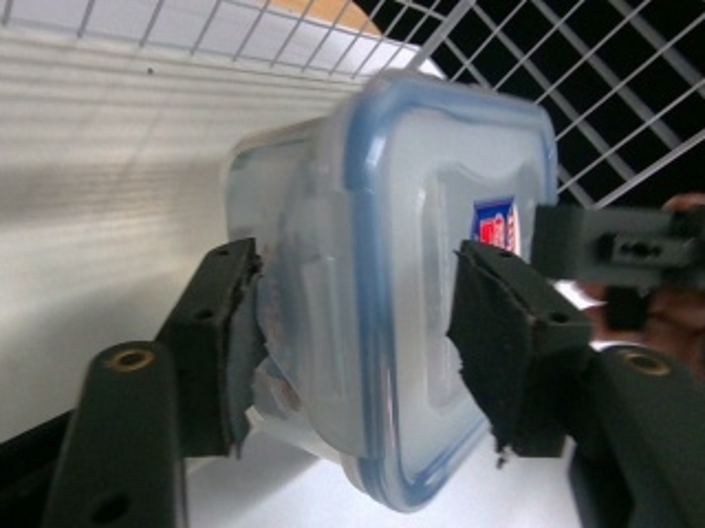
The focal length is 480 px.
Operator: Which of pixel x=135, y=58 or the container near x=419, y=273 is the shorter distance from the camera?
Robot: It looks like the container near x=419, y=273 is nearer.
